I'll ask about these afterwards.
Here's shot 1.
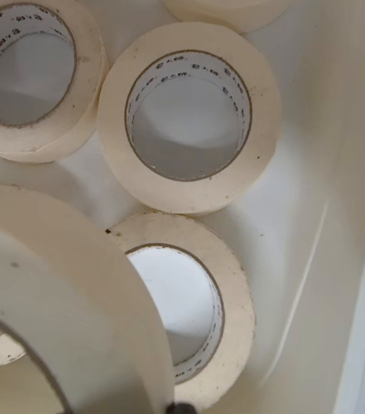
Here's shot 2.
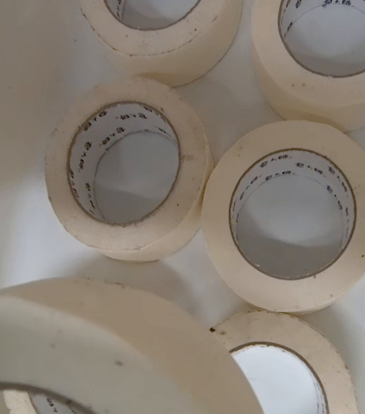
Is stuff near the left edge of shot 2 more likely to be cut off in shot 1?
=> yes
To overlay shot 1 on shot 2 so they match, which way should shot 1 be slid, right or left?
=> right
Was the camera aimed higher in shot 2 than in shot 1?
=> yes
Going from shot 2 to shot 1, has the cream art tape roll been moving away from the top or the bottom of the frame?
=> the bottom
